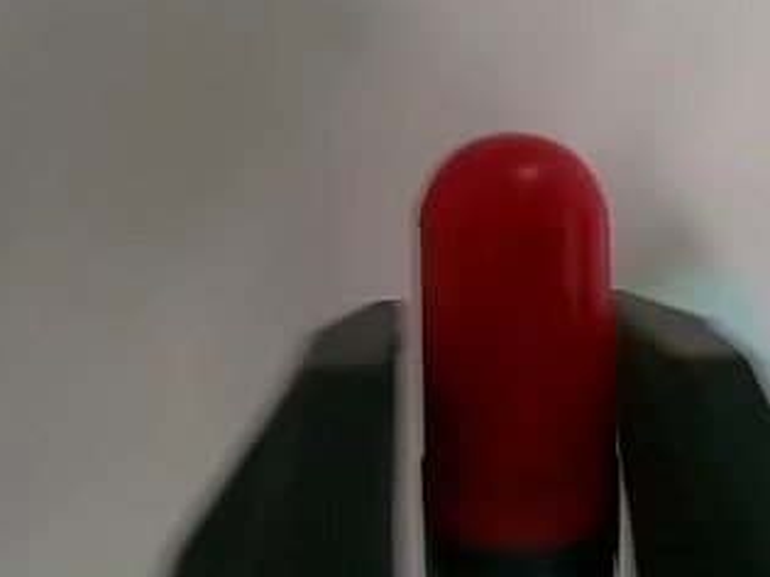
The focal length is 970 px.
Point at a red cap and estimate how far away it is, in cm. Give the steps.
Position in the image: (517, 240)
Edge pixels: (515, 135), (521, 548)
Apparent size = sqrt((521 - 515)**2 + (548 - 135)**2) = 413 px
True size ~ 3.7 cm
Depth = focal length * true size / apparent size = 970 * 3.7 / 413 = 8.7 cm
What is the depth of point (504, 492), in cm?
8.5
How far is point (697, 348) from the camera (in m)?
0.082
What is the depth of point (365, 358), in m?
0.083
